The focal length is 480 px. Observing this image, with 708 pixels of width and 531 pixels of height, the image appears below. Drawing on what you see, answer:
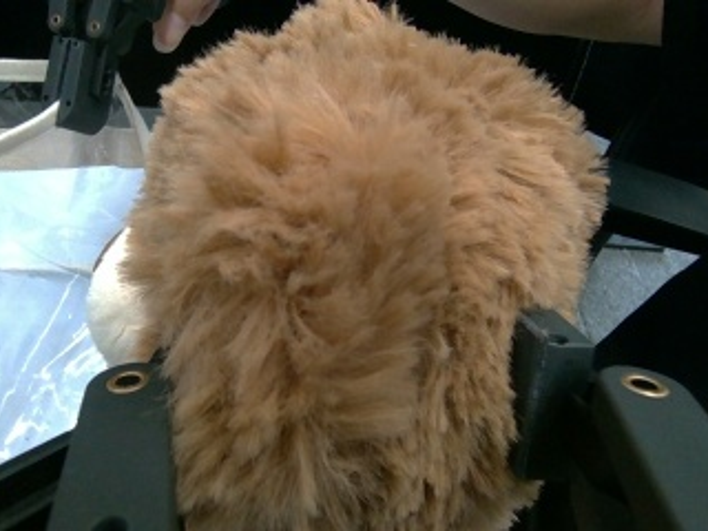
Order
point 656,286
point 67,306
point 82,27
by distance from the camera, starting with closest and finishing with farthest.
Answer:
1. point 82,27
2. point 67,306
3. point 656,286

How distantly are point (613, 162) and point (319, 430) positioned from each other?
0.504 m

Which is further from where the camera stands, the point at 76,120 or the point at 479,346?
the point at 76,120

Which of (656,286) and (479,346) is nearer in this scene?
(479,346)

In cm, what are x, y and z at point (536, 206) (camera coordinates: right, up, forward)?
(3.1, 1.0, 8.5)

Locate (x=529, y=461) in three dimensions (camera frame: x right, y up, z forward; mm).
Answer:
(27, -31, 78)

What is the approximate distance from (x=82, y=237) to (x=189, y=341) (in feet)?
1.265

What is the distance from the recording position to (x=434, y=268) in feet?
0.239

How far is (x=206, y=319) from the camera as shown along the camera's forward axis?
0.219 ft

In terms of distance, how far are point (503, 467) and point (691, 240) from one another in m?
0.452

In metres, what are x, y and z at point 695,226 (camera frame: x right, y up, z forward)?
(0.290, 0.033, 0.434)

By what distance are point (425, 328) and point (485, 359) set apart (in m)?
0.011

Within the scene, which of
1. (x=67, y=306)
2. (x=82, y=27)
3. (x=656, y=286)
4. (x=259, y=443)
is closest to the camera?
(x=259, y=443)

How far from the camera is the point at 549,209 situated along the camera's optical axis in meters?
0.087

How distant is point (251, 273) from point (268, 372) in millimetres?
14

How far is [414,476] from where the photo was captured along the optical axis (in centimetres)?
7.1

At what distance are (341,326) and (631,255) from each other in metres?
1.566

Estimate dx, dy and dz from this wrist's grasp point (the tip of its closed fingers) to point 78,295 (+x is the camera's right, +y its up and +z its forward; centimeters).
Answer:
(-22.1, -1.7, 25.3)

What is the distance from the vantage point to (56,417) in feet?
0.997

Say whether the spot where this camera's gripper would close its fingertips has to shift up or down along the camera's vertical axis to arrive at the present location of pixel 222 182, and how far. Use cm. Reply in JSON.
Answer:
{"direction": "up", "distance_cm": 2.0}

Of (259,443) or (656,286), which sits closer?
(259,443)

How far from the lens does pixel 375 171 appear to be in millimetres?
70

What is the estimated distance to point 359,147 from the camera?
0.071m

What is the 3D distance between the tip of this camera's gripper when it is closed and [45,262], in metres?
0.377

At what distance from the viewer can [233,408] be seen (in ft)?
0.213

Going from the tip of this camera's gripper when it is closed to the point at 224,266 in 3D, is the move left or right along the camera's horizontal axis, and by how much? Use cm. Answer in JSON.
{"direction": "left", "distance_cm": 1.8}

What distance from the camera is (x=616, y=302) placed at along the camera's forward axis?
1.301 metres
